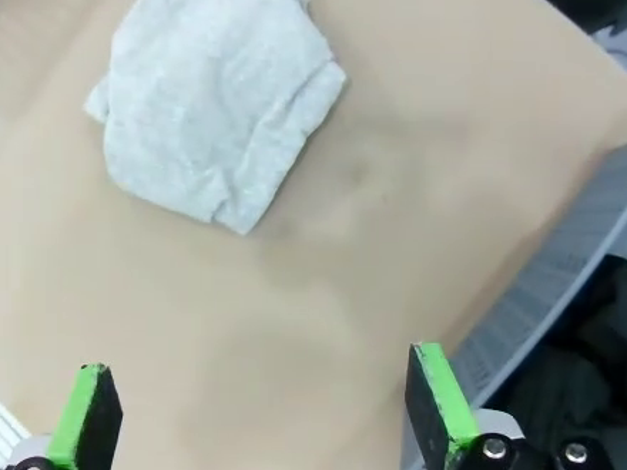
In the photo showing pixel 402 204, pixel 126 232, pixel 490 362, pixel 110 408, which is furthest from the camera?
pixel 126 232

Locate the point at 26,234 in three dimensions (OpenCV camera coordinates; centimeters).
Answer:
(-26.1, -0.1, 42.3)

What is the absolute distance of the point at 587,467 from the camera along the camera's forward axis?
8.4cm

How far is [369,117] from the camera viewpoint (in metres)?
0.379

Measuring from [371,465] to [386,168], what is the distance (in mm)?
239

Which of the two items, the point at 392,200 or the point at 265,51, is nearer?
the point at 265,51

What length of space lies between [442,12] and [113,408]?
14.09 inches

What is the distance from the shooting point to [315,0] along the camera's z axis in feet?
1.239

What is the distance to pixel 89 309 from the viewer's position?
419 mm

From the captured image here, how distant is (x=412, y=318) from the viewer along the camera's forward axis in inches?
15.18

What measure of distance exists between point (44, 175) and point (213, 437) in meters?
0.273

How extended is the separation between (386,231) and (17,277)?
334mm

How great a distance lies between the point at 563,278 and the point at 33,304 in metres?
0.430

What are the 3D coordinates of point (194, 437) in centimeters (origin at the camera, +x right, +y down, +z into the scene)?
(-10.1, 17.5, 41.5)

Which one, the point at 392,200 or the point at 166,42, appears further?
the point at 392,200

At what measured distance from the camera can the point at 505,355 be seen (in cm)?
27.2

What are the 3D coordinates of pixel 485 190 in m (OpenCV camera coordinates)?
(0.128, -0.033, 0.372)

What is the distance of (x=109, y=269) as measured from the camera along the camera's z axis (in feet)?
1.359

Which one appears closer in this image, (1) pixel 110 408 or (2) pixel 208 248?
(1) pixel 110 408

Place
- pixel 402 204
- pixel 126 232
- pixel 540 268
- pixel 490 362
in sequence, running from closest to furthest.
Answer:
pixel 490 362
pixel 540 268
pixel 402 204
pixel 126 232

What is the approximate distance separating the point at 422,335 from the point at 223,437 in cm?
18.7

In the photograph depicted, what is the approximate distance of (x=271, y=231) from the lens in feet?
1.294

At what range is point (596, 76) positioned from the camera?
35.5 cm
